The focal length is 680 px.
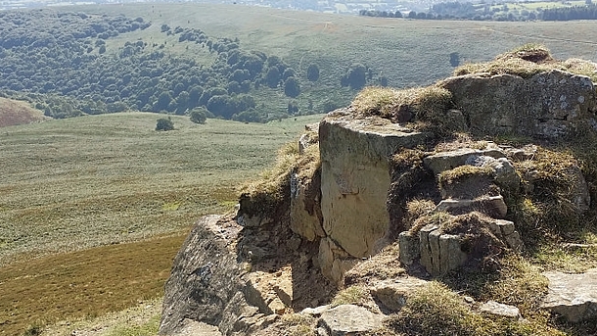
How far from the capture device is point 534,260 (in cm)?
1229

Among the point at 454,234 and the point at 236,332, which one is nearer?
the point at 454,234

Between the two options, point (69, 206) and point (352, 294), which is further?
point (69, 206)

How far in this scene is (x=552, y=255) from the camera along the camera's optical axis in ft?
40.9

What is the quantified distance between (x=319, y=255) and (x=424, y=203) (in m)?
4.62

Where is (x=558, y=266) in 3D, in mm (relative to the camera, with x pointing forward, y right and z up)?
(12079, 4559, -1742)

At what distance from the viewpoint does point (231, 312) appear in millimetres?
17401

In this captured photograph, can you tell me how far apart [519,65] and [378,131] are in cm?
408

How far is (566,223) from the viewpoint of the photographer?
13411mm

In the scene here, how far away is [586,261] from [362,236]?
5344 millimetres

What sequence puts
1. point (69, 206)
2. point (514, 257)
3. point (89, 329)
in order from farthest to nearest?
point (69, 206) > point (89, 329) > point (514, 257)

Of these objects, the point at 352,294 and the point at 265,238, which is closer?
the point at 352,294

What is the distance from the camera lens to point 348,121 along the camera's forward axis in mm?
16818

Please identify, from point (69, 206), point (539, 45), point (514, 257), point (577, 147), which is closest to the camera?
point (514, 257)

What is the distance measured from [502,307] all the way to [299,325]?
345 cm

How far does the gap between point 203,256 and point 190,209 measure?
169 ft

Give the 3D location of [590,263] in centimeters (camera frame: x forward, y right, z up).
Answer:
(1219, 516, -169)

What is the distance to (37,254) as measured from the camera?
189 ft

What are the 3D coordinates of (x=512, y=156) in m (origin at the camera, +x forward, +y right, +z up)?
(14.52, 4.50, 0.24)

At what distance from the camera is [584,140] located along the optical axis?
50.4 feet

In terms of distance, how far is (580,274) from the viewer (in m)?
11.7

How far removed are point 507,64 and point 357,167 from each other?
4.64 metres

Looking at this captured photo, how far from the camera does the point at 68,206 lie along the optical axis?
78.7 meters
